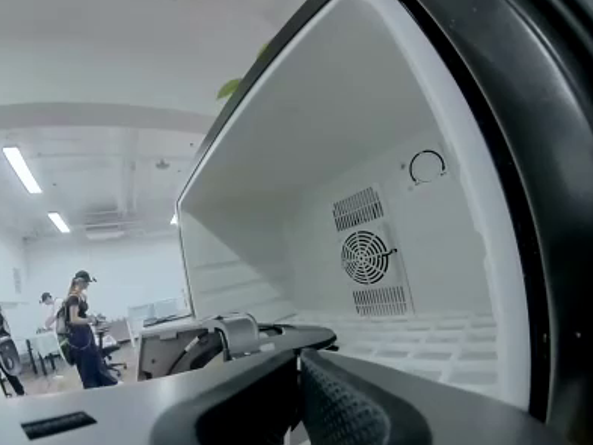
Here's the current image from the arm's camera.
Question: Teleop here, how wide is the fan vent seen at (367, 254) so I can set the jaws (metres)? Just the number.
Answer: 0.074

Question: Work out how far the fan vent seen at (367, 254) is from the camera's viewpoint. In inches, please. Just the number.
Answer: 12.6

